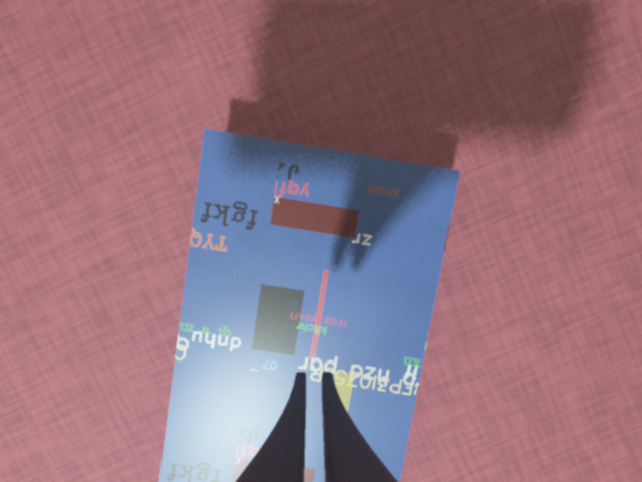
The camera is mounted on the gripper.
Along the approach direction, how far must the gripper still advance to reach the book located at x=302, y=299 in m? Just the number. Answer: 0.053
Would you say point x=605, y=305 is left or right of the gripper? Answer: right
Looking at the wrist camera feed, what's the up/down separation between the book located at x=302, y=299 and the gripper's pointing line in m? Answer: up by 0.017
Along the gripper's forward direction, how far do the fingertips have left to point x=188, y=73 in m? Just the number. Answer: 0.083
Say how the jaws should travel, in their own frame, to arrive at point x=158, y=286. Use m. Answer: left by 0.089 / up by 0.017 / forward by 0.083
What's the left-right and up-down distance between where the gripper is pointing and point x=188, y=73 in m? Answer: left by 0.068 / up by 0.135
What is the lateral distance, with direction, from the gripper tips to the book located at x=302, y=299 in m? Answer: left by 0.006
